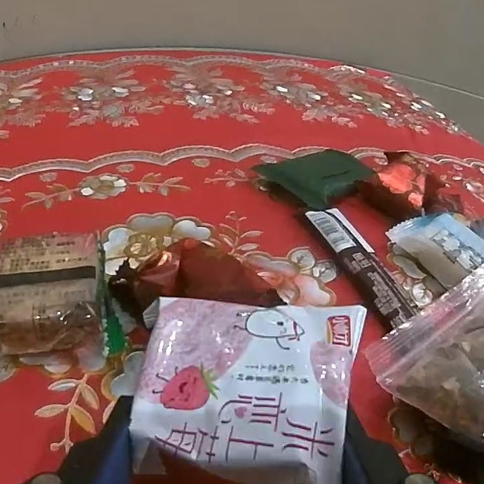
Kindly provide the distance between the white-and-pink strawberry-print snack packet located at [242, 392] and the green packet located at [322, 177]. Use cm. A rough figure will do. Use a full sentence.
The segment joining the white-and-pink strawberry-print snack packet located at [242, 392] and the green packet located at [322, 177] has a length of 18 cm.

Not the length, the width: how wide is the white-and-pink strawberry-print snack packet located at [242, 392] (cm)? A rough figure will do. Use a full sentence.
The real-world width of the white-and-pink strawberry-print snack packet located at [242, 392] is close to 6 cm.

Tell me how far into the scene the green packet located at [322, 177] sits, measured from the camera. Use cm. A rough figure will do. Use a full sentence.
By my estimate, the green packet located at [322, 177] is 25 cm from the camera.

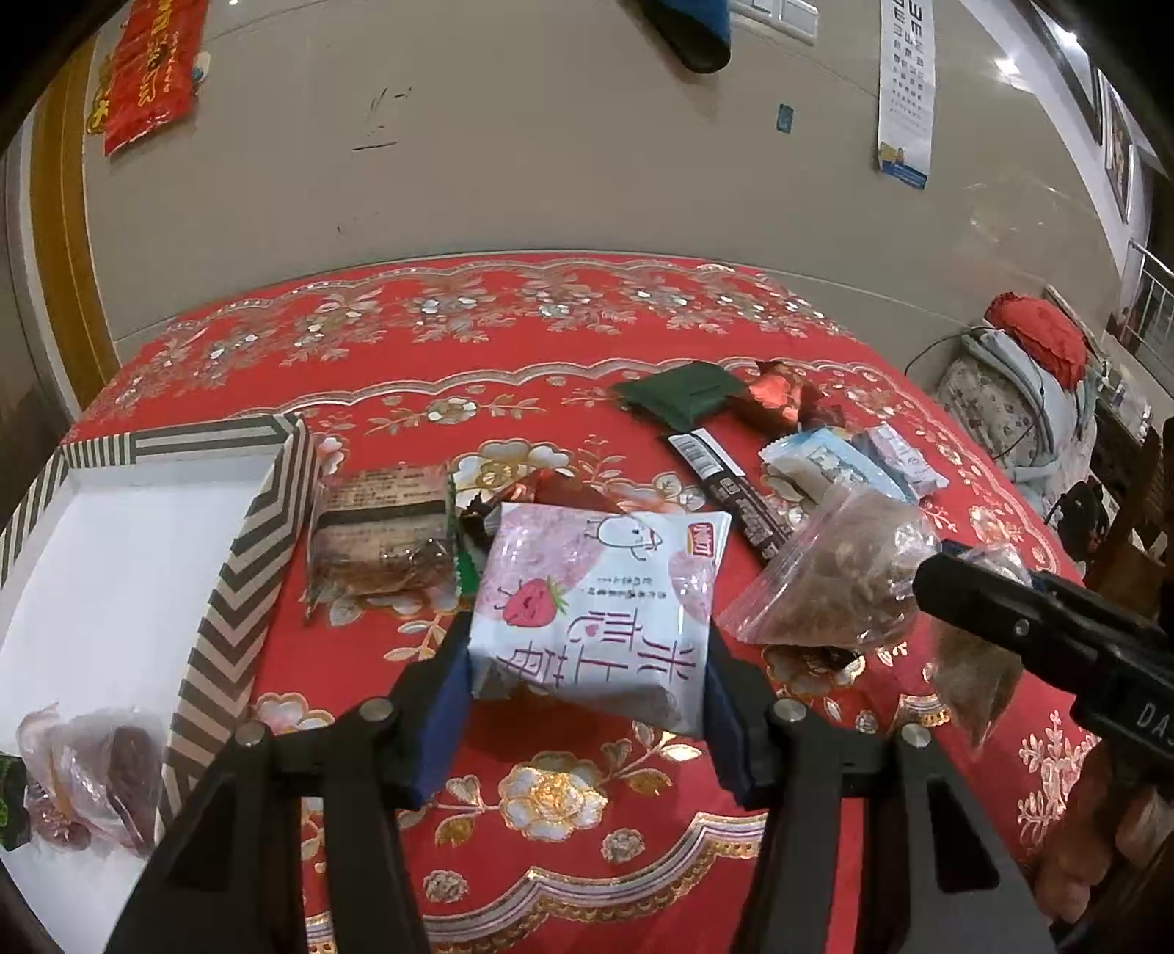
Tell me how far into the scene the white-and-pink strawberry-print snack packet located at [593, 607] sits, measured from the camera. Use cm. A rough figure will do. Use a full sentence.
By my estimate, the white-and-pink strawberry-print snack packet located at [593, 607] is 10 cm from the camera.

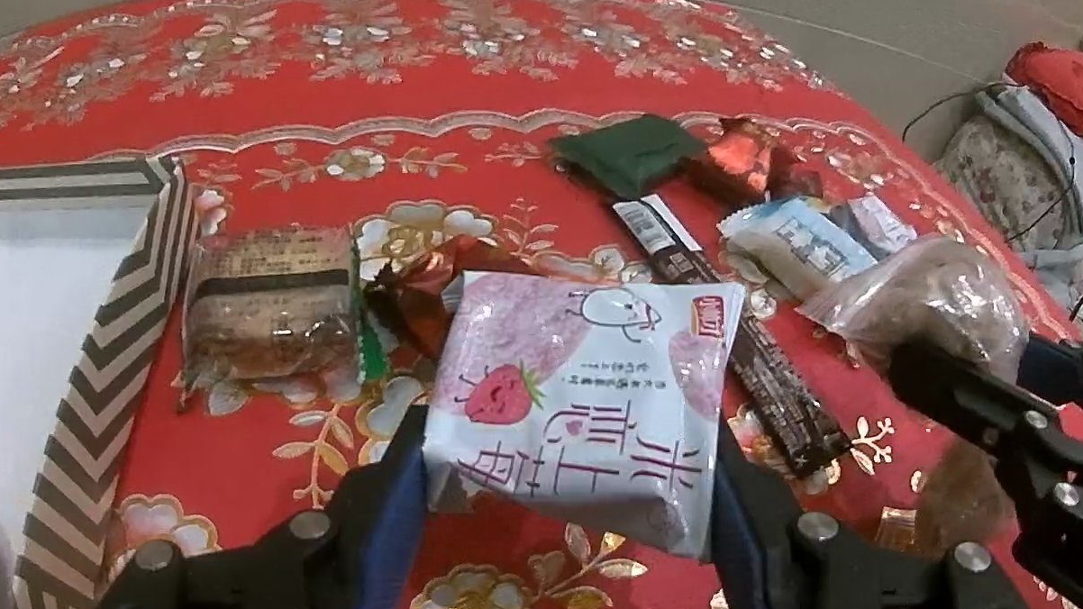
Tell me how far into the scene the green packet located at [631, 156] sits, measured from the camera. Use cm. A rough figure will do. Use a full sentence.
By my estimate, the green packet located at [631, 156] is 27 cm from the camera.

